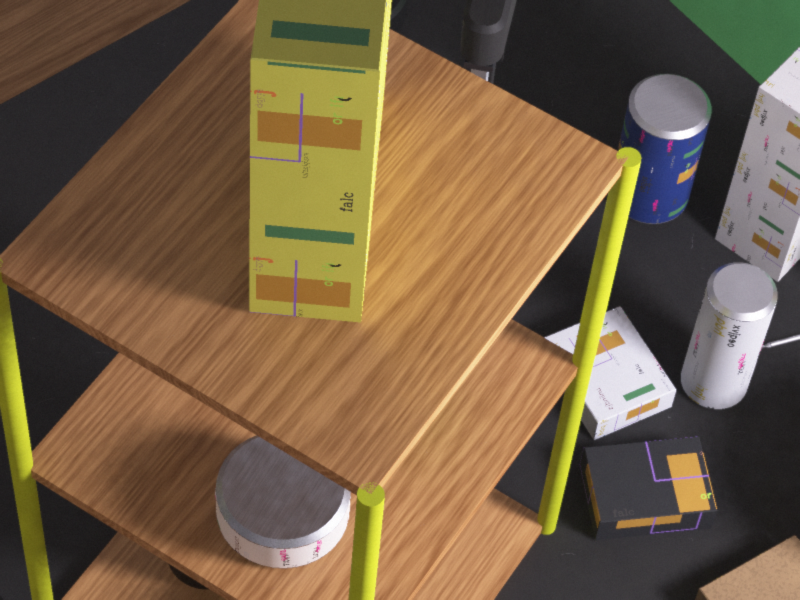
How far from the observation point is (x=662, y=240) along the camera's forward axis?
6.333ft

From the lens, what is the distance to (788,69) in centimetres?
177.9

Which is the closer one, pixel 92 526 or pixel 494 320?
pixel 494 320

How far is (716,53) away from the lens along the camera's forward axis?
2.046 meters

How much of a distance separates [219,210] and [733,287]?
1.727 feet

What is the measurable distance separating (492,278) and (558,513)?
1.483 feet

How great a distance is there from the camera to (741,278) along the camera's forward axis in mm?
1749

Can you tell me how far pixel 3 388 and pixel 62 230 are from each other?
5.19 inches

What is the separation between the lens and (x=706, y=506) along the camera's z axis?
1759 millimetres

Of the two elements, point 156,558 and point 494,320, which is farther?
point 156,558

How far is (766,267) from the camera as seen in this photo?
6.267ft

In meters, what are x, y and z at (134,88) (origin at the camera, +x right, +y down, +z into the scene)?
(-0.225, -0.179, 1.988)

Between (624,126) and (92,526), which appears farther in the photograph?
(624,126)

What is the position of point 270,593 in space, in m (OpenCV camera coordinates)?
(-0.081, 0.184, 1.470)

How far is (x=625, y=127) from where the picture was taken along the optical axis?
1873mm

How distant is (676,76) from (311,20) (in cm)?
77.0

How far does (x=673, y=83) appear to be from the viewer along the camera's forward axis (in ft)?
6.122

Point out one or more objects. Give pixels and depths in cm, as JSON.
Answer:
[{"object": "box", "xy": [619, 377], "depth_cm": 182.1}]
